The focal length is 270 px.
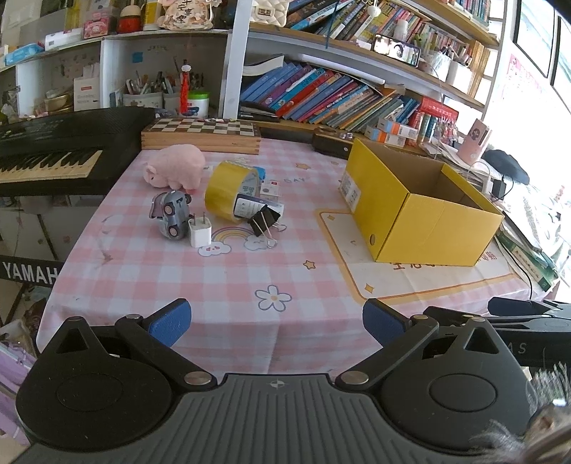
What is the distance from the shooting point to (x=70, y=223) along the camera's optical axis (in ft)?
2.876

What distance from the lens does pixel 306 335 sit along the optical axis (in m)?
0.290

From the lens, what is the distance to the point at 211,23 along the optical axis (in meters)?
0.524

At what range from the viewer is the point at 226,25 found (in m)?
0.569

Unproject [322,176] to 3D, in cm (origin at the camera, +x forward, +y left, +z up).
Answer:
(58.1, -10.3, 13.7)

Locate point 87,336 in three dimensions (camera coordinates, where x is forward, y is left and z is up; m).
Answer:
(0.068, 0.062, -0.033)

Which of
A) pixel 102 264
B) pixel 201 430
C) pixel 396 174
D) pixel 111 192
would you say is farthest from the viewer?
pixel 396 174

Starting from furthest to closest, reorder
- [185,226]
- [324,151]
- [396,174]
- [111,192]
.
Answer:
[324,151], [396,174], [111,192], [185,226]

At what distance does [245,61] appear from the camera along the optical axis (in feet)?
2.649

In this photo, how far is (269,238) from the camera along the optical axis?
1.232 feet

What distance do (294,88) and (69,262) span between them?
0.751 m

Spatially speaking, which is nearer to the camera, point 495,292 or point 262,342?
point 262,342

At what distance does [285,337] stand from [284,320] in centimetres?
2.9

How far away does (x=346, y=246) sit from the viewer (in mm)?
393

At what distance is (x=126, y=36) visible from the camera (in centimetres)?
52.8

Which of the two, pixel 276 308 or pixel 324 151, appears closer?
pixel 276 308

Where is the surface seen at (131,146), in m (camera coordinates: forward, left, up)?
(0.515, 0.327, 0.206)

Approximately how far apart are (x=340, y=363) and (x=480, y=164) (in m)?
0.854

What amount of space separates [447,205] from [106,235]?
0.480m

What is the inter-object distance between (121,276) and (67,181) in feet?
1.046

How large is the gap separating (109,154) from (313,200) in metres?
0.441

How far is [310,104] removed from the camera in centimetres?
77.2
